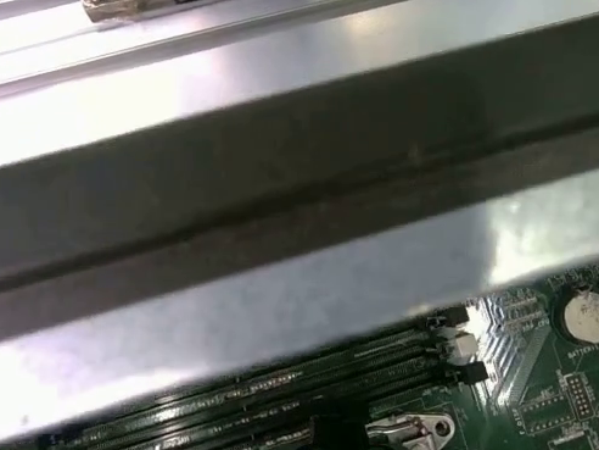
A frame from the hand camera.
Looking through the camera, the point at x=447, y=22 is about 22.7 cm away.
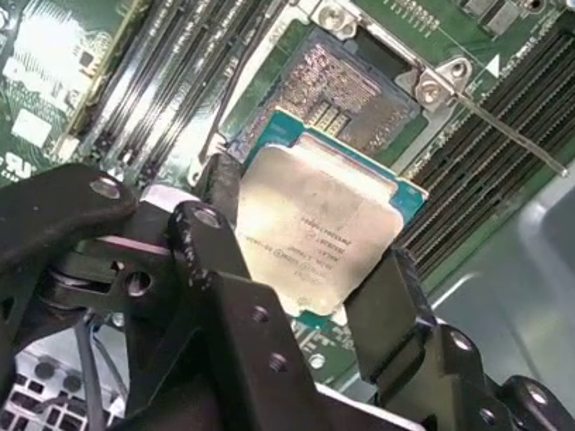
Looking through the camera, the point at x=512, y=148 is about 23.0 cm away.
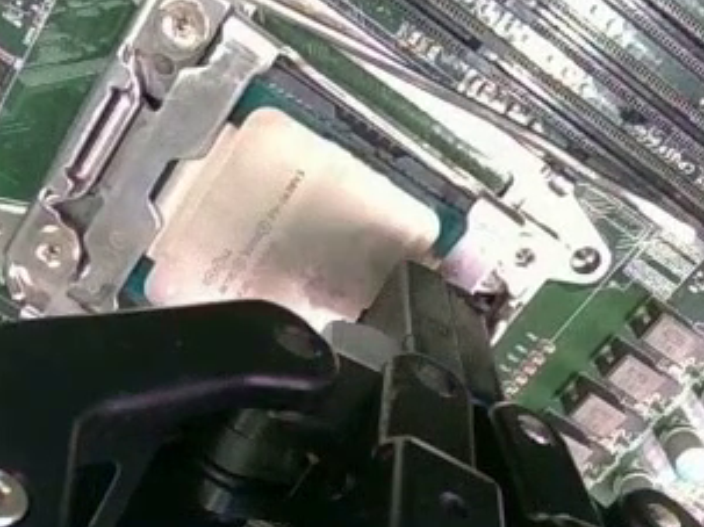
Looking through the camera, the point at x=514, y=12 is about 15.6 cm away.
